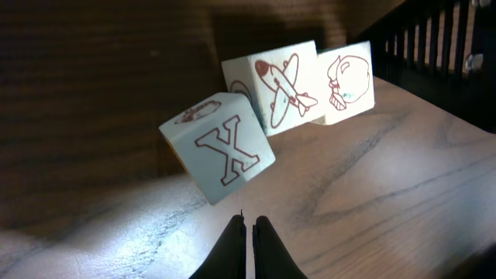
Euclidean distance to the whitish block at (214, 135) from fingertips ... 1.5 inches
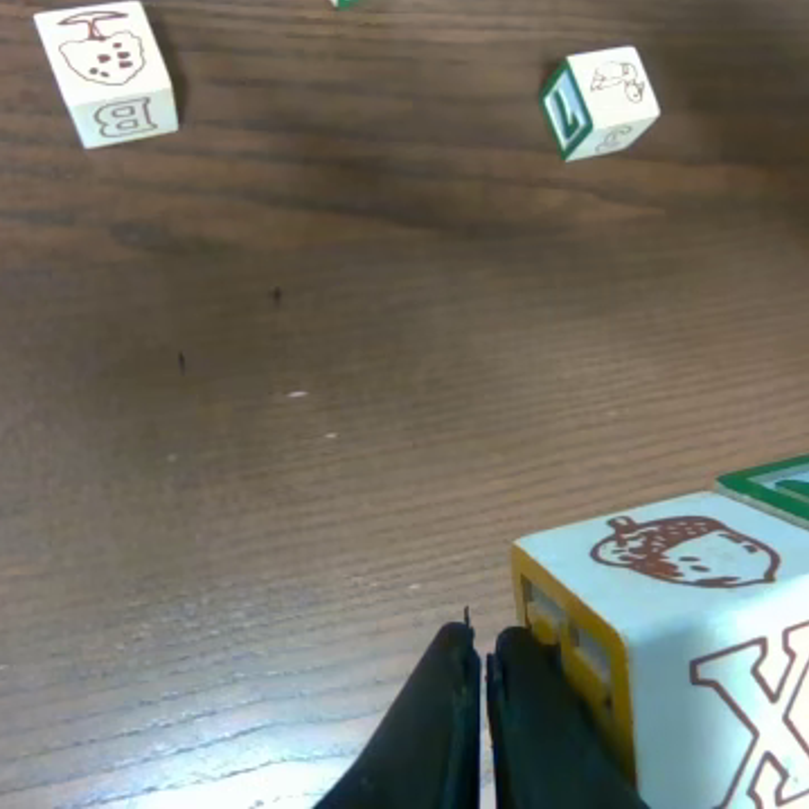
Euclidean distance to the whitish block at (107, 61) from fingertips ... 8.4 inches
